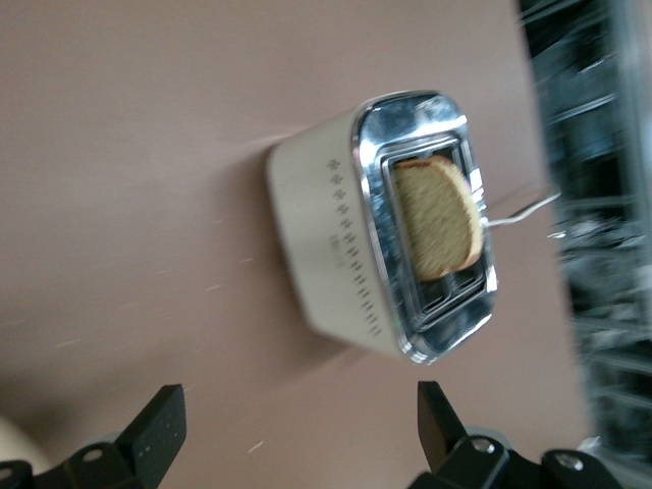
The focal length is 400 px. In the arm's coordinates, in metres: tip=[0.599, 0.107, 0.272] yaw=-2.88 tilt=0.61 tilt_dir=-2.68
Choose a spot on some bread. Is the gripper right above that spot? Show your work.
Bread: pixel (438, 206)
Where the gripper would land: (157, 308)
Offset right in the image ≈ 0.180 m
Offset up in the image ≈ 0.091 m
Image right, in the arm's axes = (cos(yaw), sin(yaw)) = (cos(-2.88), sin(-2.88)) = (-0.966, -0.259)
Image up, in the arm's axes = (-sin(yaw), cos(yaw)) = (0.259, -0.966)
Move = offset right · image right + offset up · image up = 0.180 · (-0.966, -0.259) + 0.091 · (0.259, -0.966) = (-0.150, -0.135) m
Goal = tip + move = (0.599, 0.107) + (-0.150, -0.135) = (0.449, -0.028) m
Length of the move = √((-0.150)² + (-0.135)²) = 0.202 m
Lined up (within 0.02 m)? 0.202 ≥ 0.02, so no
